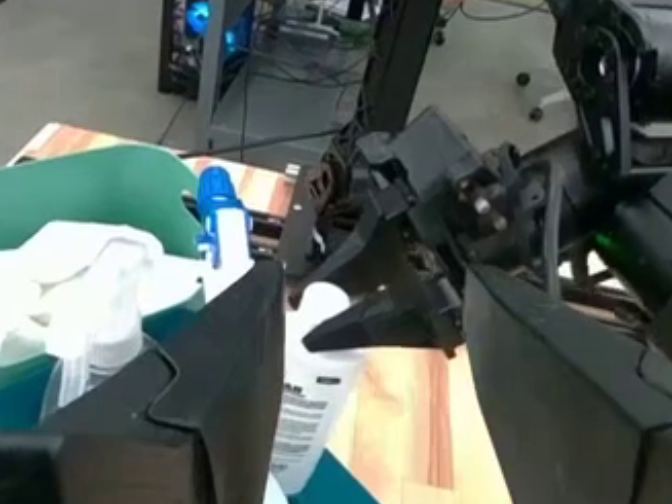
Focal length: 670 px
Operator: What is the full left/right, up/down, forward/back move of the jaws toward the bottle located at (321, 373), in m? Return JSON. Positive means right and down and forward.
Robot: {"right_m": -0.01, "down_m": 0.18, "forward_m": 0.22}
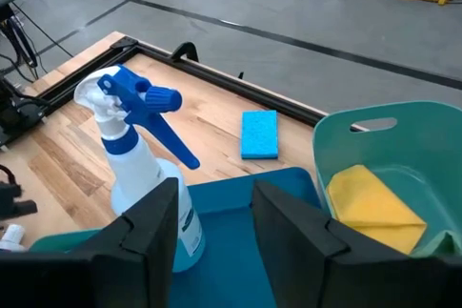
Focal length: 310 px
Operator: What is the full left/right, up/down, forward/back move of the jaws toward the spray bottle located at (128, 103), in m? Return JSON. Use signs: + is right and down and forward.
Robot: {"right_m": -0.05, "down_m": 0.00, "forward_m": 0.12}
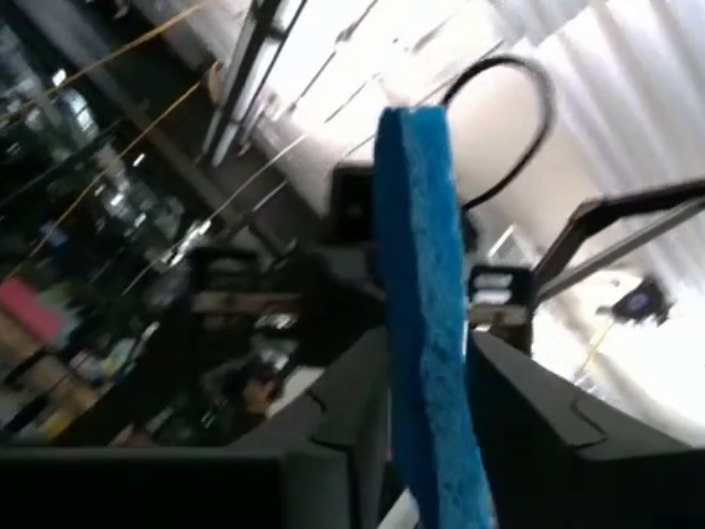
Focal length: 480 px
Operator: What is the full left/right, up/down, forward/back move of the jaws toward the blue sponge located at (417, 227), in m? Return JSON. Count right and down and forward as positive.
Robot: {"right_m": 0.00, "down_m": -0.03, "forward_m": 0.01}
